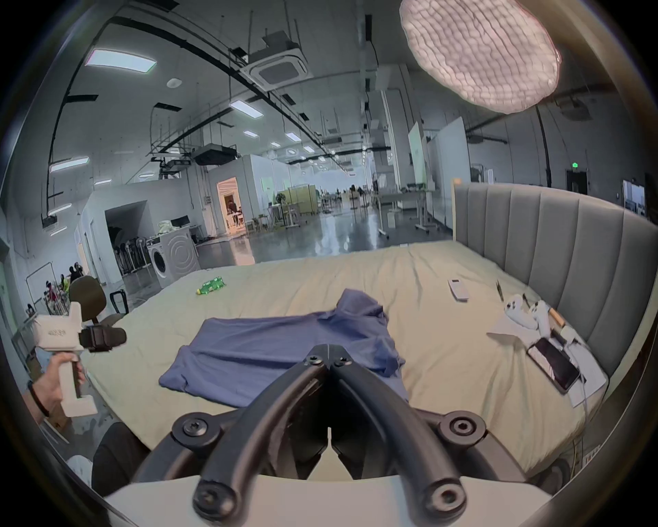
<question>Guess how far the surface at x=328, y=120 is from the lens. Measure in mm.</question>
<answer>About 6708 mm from the camera.</answer>
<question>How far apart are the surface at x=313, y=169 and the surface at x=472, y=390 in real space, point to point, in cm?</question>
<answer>About 795.5 cm apart.</answer>
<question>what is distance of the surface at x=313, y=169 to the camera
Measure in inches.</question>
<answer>Depth: 279.5 in.</answer>
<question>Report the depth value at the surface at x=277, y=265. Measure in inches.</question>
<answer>Roughly 44.8 in from the viewpoint.</answer>
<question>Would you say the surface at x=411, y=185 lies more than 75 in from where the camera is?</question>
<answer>yes</answer>
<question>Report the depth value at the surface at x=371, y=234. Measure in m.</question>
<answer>3.623 m, roughly.</answer>
